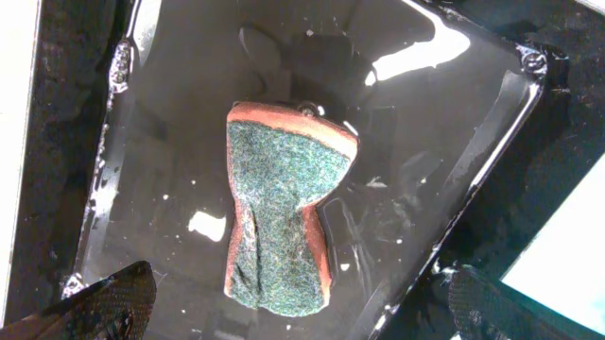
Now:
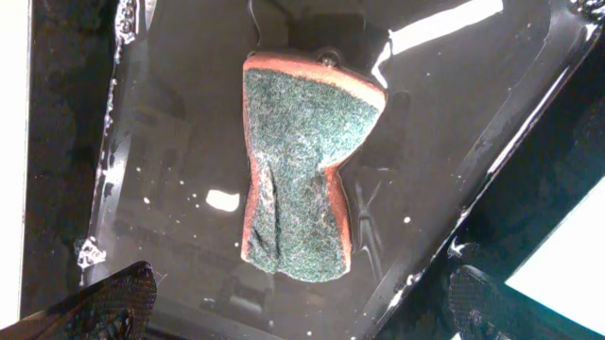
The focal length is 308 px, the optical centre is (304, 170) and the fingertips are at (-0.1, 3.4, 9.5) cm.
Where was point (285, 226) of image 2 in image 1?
[266, 263]
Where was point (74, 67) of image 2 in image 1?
[68, 117]
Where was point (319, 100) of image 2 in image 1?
[296, 150]
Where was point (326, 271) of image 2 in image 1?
[305, 306]
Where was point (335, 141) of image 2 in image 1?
[311, 186]
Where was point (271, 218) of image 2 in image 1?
[253, 256]
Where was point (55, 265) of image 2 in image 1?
[38, 302]
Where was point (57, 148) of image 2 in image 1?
[48, 191]
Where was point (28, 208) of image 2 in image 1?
[16, 249]
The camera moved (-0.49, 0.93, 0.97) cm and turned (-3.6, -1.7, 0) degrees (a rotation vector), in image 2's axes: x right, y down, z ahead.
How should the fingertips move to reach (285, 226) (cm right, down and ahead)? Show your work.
In image 1: (266, 263)
Lens distortion: small
Without the rotation = (266, 263) rotated by (3.6, 1.7, 0) degrees = (276, 242)
Shift in y = 242 - 226 = 16 px
Pixels from centre = 242 - 170 = 72 px
Depth = (focal length × move down - pixels from centre × move ahead) / shift = (308 × 0.93 - 72 × 0.97) / 16 = (286.44 - 69.84) / 16 = 216.6 / 16 = 13.5 cm
Right of the camera = (x - centre x) × depth / focal length = (285 - 304) × 13.5 / 308 = -0.8 cm
Down from the camera = (y - centre y) × depth / focal length = (226 - 170) × 13.5 / 308 = 2.5 cm
Offset = (right, down, depth) - fingertips = (-0.8, 2.5, 13.5) - (-0.1, 3.4, 9.5) = (-0.7, -0.9, 4.0) cm
Between the fingers? no
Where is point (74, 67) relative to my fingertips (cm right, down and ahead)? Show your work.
In image 1: (68, 117)
Lens distortion: small
Without the rotation = (68, 117) rotated by (3.6, 1.7, 0) degrees = (79, 98)
Shift in y = 98 - 67 = 31 px
Pixels from centre = 98 - 170 = -72 px
Depth = (focal length × move down - pixels from centre × move ahead) / shift = (308 × 0.93 - (-72) × 0.97) / 31 = (286.44 - (-69.84)) / 31 = 356.28 / 31 = 11.5 cm
Right of the camera = (x - centre x) × depth / focal length = (74 - 304) × 11.5 / 308 = -8.6 cm
Down from the camera = (y - centre y) × depth / focal length = (67 - 170) × 11.5 / 308 = -3.8 cm
Offset = (right, down, depth) - fingertips = (-8.6, -3.8, 11.5) - (-0.1, 3.4, 9.5) = (-8.5, -7.2, 2.0) cm
Between the fingers? no
